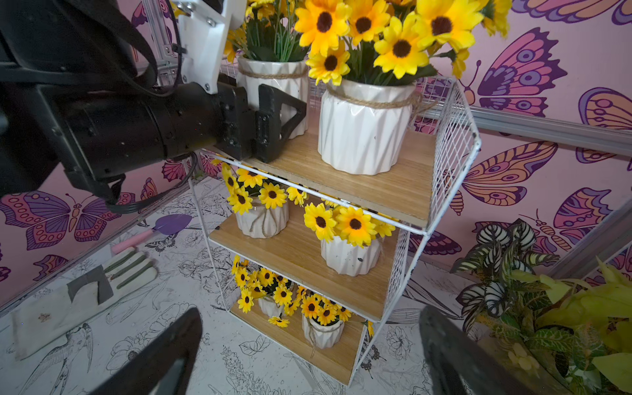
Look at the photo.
### depth of the purple trowel
Give it in centimeters. Number only.
69.6

### How much is the width of the sunflower pot at pixel [365, 113], in centimeters? Number only.
8.3

### Which of the two, the sunflower pot at pixel [365, 113] or the pink handle, is further from the camera?
pink handle

